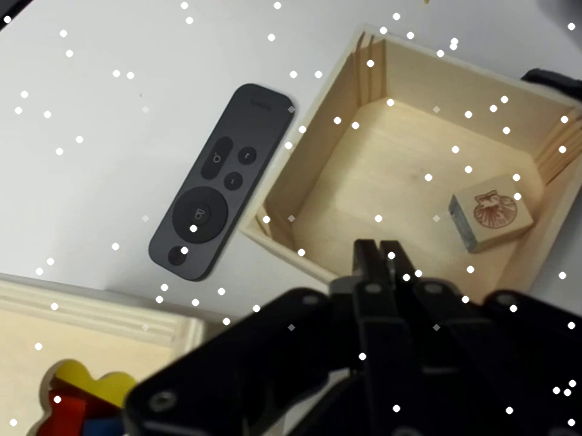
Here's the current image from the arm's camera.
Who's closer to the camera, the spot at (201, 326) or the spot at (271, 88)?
spot at (201, 326)

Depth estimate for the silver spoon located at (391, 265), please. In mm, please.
145

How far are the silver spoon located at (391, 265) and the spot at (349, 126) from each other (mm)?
163

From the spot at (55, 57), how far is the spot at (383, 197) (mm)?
287

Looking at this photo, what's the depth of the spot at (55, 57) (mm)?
361

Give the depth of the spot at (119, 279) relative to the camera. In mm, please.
297

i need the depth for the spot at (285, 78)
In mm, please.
311

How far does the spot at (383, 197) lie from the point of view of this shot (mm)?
273

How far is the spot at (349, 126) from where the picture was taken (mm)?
289

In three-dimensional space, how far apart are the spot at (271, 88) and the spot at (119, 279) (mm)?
166

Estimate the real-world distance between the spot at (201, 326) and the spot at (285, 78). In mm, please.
223

